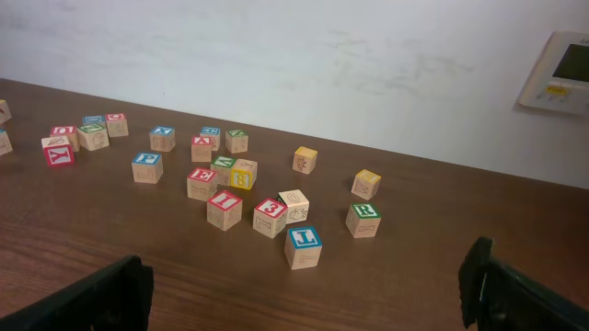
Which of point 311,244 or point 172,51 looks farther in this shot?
point 172,51

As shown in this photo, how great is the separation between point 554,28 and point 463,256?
40.9cm

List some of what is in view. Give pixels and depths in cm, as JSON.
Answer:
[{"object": "wall", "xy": [277, 55], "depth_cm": 56.5}]

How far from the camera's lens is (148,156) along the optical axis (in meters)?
0.410

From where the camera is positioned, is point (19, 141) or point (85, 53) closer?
point (19, 141)

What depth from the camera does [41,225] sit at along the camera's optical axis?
12.56 inches

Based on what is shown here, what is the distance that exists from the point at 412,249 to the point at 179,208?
29.8cm

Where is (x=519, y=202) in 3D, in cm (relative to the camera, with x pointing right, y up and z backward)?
(39.7, -6.6, -51.6)

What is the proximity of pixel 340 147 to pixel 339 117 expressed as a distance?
0.202 feet

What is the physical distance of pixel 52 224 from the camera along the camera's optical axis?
1.058 ft

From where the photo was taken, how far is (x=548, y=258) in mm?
393

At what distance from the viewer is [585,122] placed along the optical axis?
0.542 metres

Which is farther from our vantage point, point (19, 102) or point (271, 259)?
point (19, 102)

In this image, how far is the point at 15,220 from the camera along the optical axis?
1.051ft

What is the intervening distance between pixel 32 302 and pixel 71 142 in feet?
0.872

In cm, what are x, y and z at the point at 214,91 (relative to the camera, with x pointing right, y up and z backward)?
(-16.0, 15.2, -61.8)

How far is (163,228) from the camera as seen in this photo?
34.2cm

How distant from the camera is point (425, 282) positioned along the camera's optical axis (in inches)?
12.82
